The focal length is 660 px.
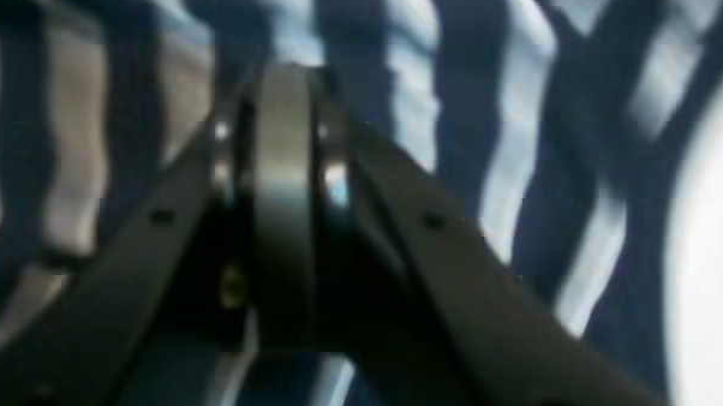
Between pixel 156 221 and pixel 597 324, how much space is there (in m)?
0.14

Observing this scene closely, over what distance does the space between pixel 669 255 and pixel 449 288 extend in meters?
0.13

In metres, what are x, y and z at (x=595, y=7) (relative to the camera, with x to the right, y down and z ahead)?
(0.059, -0.050, 0.173)

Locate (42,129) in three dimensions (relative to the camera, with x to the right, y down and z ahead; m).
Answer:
(-0.078, -0.018, 0.153)

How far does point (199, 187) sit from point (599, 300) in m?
0.13

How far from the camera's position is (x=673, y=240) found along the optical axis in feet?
0.61

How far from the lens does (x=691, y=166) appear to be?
18.3 centimetres

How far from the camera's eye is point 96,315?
0.07 metres

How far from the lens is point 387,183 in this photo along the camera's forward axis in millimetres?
89

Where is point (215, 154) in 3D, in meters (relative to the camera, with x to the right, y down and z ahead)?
(-0.021, -0.007, 0.092)

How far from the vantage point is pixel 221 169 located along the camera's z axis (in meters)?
0.09

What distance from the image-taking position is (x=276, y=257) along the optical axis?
92mm

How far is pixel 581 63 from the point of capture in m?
0.17

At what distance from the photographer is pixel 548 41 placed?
172 mm

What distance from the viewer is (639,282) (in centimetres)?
18.5

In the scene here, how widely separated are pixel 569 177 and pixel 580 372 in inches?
4.77

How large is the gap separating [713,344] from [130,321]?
17.4 cm
